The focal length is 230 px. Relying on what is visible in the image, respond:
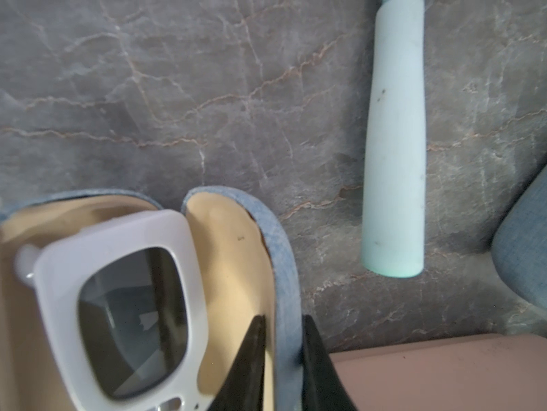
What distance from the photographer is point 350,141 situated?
4.29 inches

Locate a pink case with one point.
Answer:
(447, 373)

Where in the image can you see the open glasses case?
(234,249)

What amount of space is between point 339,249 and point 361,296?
34 mm

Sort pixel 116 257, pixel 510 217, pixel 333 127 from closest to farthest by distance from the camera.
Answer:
pixel 116 257
pixel 333 127
pixel 510 217

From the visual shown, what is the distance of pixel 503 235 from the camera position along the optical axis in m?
0.133

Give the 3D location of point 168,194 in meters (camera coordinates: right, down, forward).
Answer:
(-0.046, -0.005, 0.101)

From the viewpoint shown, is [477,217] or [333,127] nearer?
[333,127]

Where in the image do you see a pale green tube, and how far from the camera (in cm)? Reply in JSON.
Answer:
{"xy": [394, 142], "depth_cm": 8.9}

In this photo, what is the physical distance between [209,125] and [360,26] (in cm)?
7.6

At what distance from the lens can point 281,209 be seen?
4.41 inches

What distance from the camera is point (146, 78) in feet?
0.289

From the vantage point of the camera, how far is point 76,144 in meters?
0.090

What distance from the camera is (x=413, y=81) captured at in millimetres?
86

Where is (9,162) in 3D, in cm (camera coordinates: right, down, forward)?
(-9.9, -1.5, 8.8)

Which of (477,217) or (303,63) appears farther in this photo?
(477,217)

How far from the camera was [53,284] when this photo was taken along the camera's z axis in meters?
0.069

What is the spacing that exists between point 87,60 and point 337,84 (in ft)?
0.321

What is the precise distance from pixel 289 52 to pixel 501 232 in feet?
0.509

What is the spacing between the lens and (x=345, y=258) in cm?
12.6
